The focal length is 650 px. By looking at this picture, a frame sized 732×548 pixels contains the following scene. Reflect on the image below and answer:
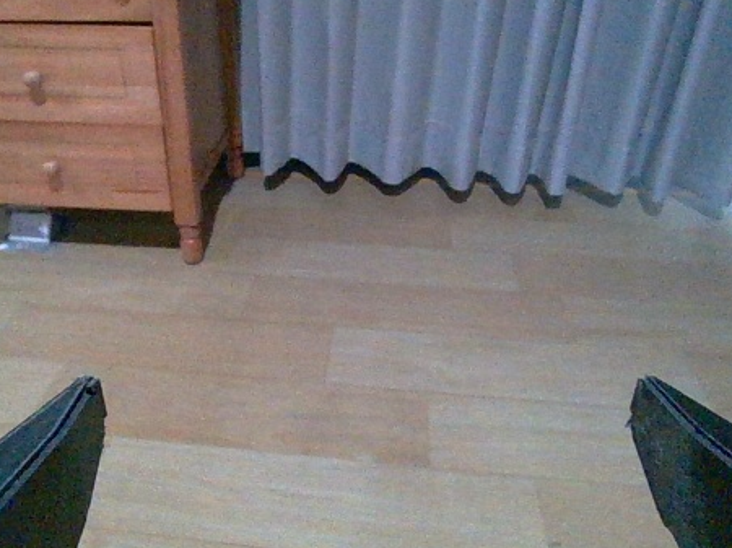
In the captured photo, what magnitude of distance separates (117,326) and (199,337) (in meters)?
0.132

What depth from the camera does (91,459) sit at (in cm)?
9.3

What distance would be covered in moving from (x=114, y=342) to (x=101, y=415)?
35.86 inches

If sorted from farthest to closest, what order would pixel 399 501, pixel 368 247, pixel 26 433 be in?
pixel 368 247 > pixel 399 501 > pixel 26 433

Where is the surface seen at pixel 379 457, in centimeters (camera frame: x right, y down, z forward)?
(1.5, 22.1, 79.0)

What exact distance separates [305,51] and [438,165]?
0.328m

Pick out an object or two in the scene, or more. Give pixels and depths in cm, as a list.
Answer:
- wooden floor (358,397): 87.7 cm

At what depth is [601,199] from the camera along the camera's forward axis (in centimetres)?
136.0

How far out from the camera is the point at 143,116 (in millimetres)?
910

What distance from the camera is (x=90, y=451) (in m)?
0.093

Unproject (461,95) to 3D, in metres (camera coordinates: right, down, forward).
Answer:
(0.167, -0.318, 1.158)

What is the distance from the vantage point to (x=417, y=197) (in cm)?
134.6

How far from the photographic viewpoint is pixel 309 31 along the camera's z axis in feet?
3.609

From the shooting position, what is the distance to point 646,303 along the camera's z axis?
109.3 cm

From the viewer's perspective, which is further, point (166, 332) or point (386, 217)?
point (386, 217)

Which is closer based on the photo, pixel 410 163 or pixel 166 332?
pixel 166 332

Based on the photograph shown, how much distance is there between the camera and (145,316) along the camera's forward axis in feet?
3.273

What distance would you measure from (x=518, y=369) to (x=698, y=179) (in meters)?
0.526
